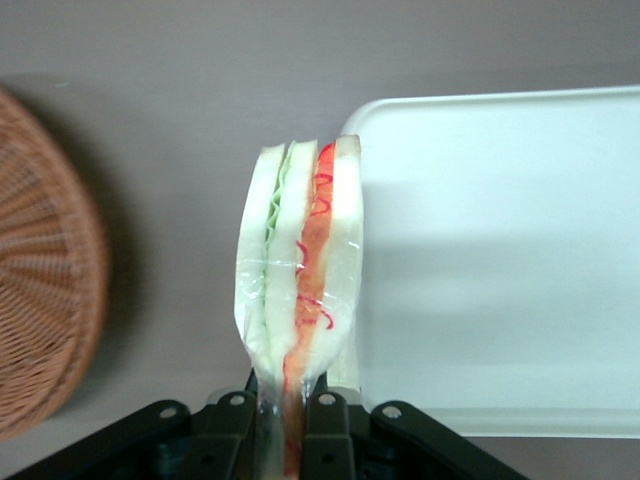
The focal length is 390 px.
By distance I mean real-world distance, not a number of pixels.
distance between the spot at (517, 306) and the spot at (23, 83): 16.7 inches.
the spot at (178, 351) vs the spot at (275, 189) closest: The spot at (275, 189).
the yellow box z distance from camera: No yellow box in this image.
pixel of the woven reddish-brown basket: (41, 300)
